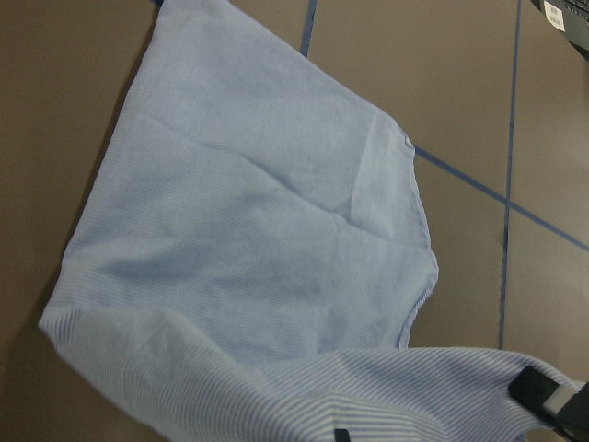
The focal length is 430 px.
Q1. Given 700 millimetres, is the point at 28,184 nearer the camera than that?
A1. yes

Q2. Between the point at 102,150 and the point at 28,184, what's the distance?
A2. 56 millimetres

Q3. Is the point at 144,234 nearer to the camera than the point at 299,19, or the other way round?
A3. the point at 144,234

Q4. Give an estimate of the distance between the point at 144,234 and the point at 355,325.
A4. 220 millimetres

Q5. Is the point at 307,162 nearer to the camera than the point at 516,66, or the other way round?
A5. the point at 307,162

